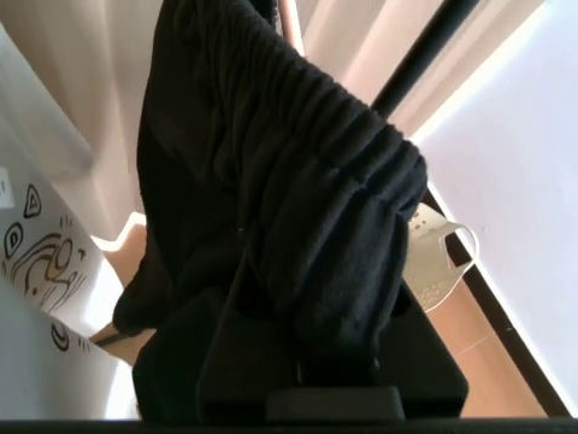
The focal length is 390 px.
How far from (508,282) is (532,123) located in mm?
546

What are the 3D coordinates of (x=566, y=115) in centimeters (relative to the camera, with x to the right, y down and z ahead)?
(73.0, -26.8, 102.7)

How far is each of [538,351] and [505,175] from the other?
616mm

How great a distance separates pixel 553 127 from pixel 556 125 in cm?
1.0

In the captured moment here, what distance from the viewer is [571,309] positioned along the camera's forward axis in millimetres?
1179

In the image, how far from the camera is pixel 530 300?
128.7 centimetres

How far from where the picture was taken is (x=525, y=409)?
1.346 metres

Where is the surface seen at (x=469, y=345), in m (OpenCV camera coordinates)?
(0.656, 0.469, 1.418)

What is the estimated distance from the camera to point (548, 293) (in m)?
1.226

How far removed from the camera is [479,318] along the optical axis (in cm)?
147.5

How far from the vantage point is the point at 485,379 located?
136.8cm

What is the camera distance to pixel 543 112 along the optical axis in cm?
107.3

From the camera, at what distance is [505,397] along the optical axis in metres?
1.349

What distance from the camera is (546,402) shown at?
1.338 m

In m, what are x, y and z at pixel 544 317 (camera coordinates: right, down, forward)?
(0.827, 0.326, 1.259)
